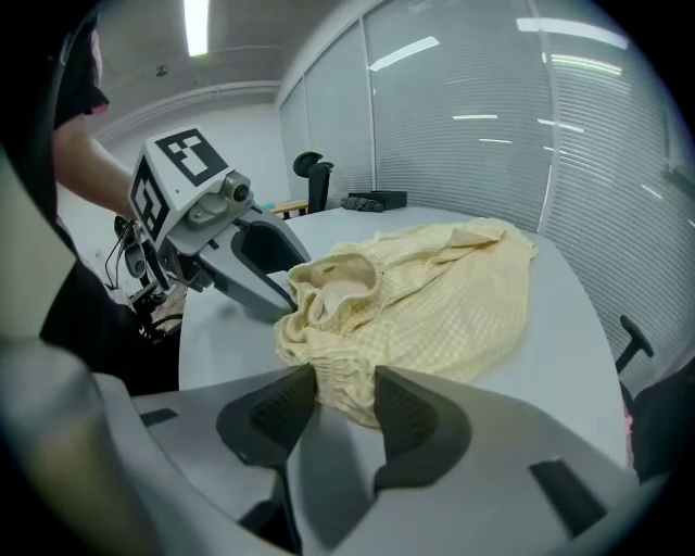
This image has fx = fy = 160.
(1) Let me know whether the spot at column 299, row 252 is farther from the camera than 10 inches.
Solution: no
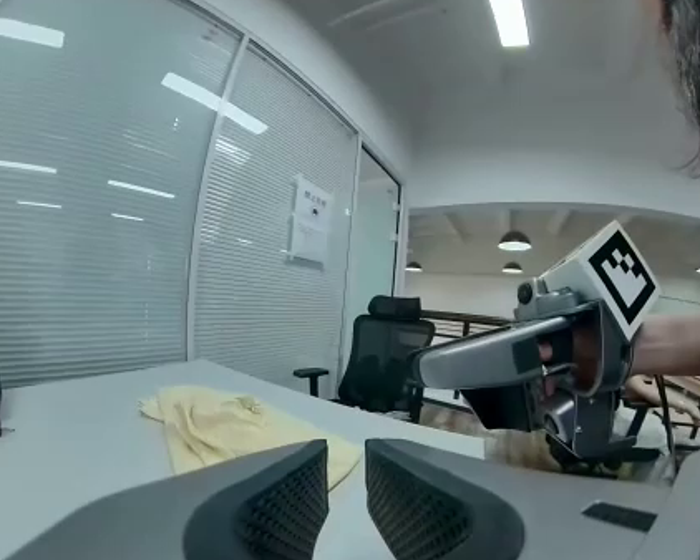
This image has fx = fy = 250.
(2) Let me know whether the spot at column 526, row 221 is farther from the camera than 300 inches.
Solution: no
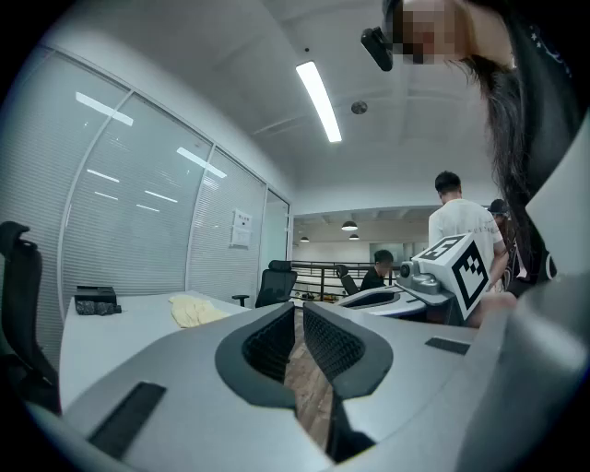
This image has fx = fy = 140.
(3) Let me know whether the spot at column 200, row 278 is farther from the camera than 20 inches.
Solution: yes
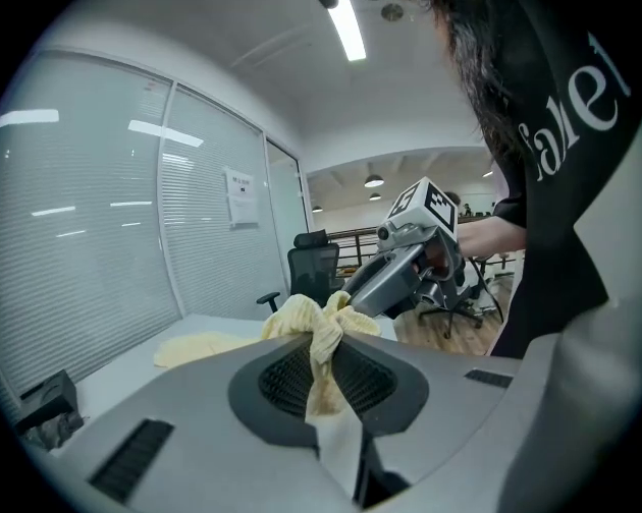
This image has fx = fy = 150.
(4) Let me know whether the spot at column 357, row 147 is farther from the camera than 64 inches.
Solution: yes
